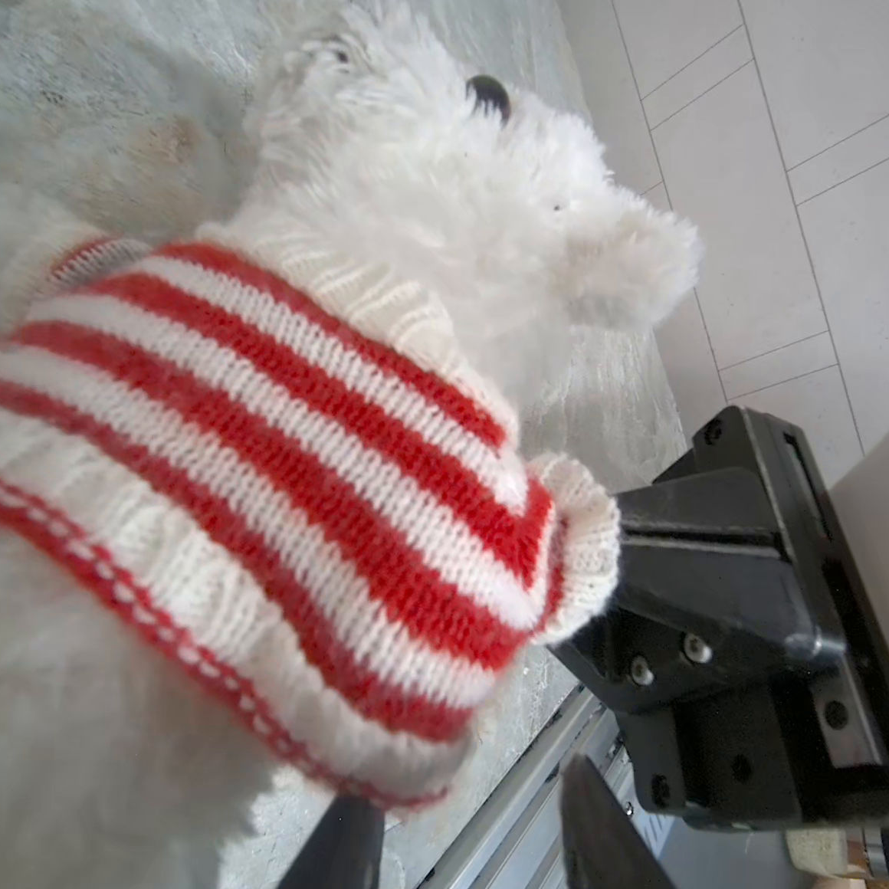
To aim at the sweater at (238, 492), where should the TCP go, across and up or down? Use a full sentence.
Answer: Getting the TCP in line with the sweater at (238, 492) takes 35 mm to the left and 52 mm up.
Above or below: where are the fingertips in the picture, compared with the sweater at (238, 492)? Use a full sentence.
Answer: In the picture, the fingertips are below the sweater at (238, 492).
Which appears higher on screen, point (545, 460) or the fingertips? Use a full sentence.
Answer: In the frame, point (545, 460) appears higher than the fingertips.
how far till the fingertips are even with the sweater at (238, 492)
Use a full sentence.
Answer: Looking down the gripper's axis, the fingertips are behind the sweater at (238, 492) by 9 mm.
